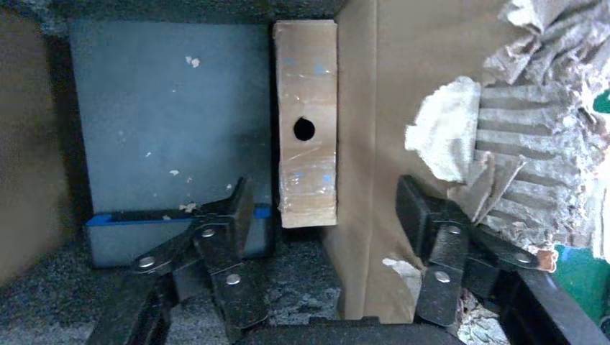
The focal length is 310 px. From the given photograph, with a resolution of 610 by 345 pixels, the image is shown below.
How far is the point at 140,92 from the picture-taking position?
0.257m

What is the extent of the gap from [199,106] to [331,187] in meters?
0.131

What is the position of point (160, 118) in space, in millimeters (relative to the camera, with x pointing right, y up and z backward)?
(-124, 48, -264)

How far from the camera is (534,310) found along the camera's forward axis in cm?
8.2

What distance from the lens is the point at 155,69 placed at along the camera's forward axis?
25.5 centimetres

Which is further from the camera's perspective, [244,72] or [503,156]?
[244,72]

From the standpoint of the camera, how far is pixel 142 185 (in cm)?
27.3

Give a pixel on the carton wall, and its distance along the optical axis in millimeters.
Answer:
(326, 198), 265 millimeters

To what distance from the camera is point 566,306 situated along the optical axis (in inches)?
3.11

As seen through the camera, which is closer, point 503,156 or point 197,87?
point 503,156

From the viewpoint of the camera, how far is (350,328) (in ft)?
0.225

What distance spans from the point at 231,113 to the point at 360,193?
0.432 feet

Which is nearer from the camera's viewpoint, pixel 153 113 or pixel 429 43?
pixel 429 43

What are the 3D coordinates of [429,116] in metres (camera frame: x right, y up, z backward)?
(0.054, 0.026, -0.138)

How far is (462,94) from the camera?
0.418 ft

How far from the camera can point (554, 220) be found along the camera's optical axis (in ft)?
0.327

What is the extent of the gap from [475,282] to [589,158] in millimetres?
51

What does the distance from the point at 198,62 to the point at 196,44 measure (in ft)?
0.046
